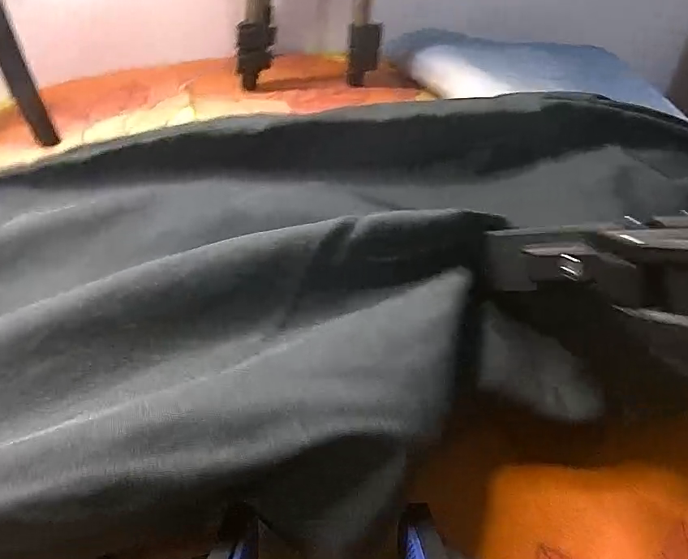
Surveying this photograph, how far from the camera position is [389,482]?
0.105 meters

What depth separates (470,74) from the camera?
32.4 cm

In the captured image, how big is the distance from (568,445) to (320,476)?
3.45 inches

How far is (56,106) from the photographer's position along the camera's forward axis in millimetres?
316

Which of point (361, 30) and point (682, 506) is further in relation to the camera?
point (361, 30)

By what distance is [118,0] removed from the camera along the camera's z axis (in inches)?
13.49

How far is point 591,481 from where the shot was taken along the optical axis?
5.23 inches

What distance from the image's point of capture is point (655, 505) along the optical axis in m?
0.128

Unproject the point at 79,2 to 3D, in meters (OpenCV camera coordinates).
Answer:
(-0.213, -0.250, 0.329)

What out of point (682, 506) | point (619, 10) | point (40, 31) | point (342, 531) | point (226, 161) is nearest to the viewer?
point (342, 531)

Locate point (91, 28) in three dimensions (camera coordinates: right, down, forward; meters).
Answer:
(-0.208, -0.229, 0.350)

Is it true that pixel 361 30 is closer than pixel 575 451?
No

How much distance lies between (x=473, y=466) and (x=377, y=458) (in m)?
0.043

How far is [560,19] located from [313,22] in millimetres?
283

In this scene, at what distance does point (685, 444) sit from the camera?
148 millimetres

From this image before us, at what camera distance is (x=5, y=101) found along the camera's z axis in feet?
1.112

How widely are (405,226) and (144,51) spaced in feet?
1.162

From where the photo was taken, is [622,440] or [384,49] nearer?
[622,440]

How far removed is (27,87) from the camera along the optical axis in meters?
0.256

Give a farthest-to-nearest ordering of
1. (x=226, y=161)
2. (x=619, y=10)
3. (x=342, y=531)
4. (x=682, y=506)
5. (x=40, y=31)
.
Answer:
(x=619, y=10) → (x=40, y=31) → (x=226, y=161) → (x=682, y=506) → (x=342, y=531)

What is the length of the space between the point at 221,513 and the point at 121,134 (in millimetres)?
252

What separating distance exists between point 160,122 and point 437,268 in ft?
0.719

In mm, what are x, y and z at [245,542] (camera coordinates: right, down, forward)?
(-20, 53, 89)
